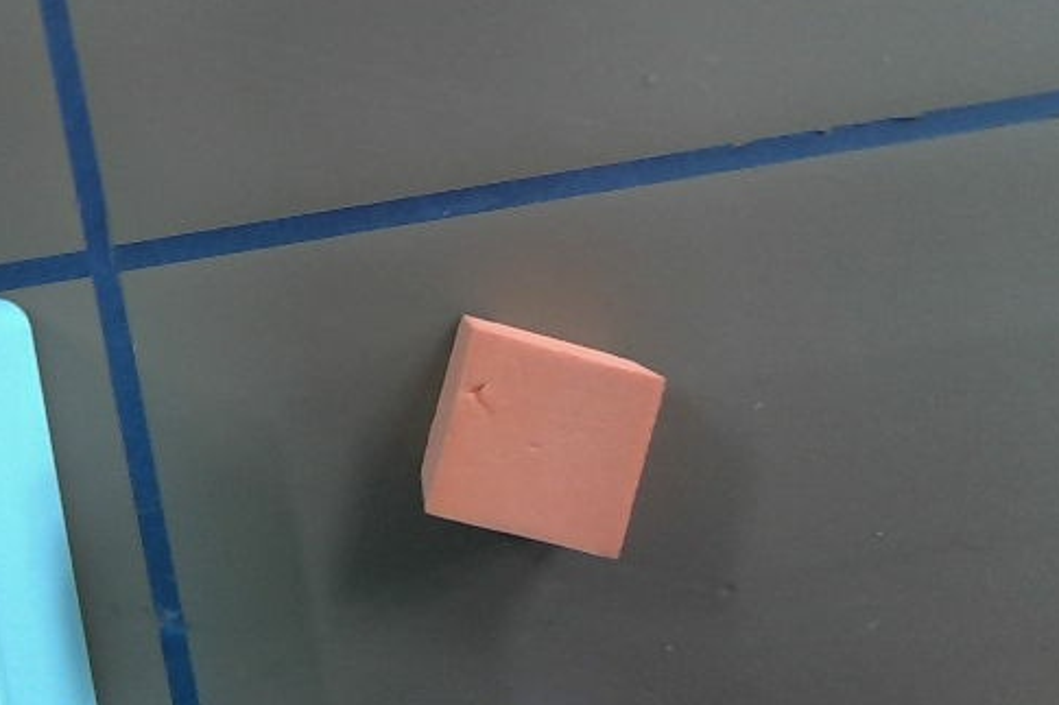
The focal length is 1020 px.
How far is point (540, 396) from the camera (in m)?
0.316
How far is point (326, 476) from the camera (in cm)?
37.5
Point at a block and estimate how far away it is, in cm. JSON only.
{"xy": [542, 424], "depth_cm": 31.7}
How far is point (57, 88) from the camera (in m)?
0.365
